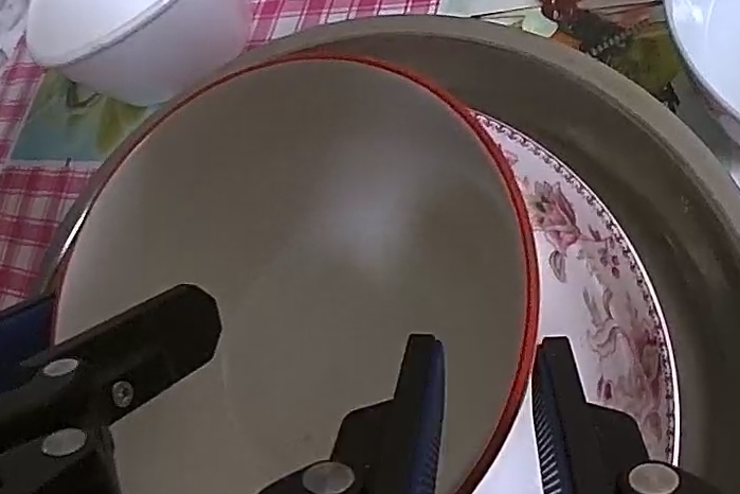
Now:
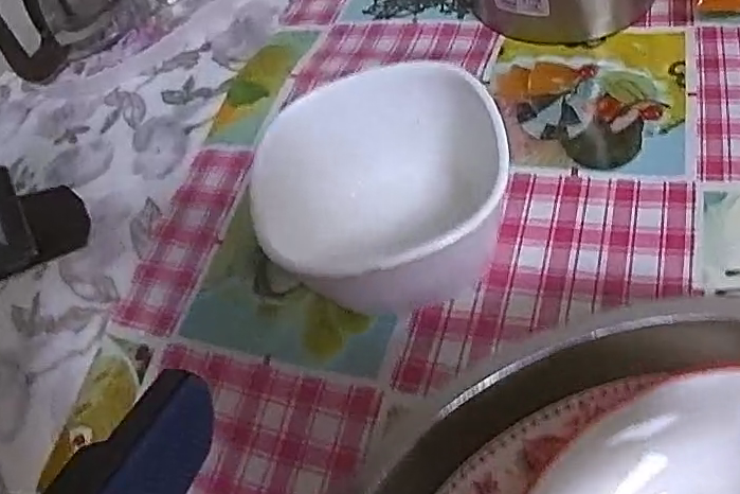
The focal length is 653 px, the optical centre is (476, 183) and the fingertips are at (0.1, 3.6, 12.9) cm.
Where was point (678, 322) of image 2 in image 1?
[312, 44]
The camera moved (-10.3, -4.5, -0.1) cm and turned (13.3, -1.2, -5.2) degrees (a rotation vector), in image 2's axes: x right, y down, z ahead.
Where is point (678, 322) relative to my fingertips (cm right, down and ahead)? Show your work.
Match in image 1: (312, 44)
Lens distortion: small
Without the rotation = (312, 44) rotated by (-13.3, 1.2, 5.2) degrees = (336, 185)
Disparity in x = 336 − 678 = -342 px
Pixels from centre = 336 − 476 = -140 px
Depth = (focal length × move right − pixels from centre × move ahead) / disparity = (653 × (-10.3) − (-140) × (-0.1)) / (-342) = (-6725.9 − 14) / (-342) = -6739.9 / (-342) = 19.7 cm
Right of the camera ≈ 6.4 cm
Down from the camera ≈ 4.4 cm
Offset = (right, down, depth) − fingertips = (6.4, 4.4, 19.7) − (0.1, 3.6, 12.9) = (6.3, 0.8, 6.8) cm
Is that point where the fingertips would close? no
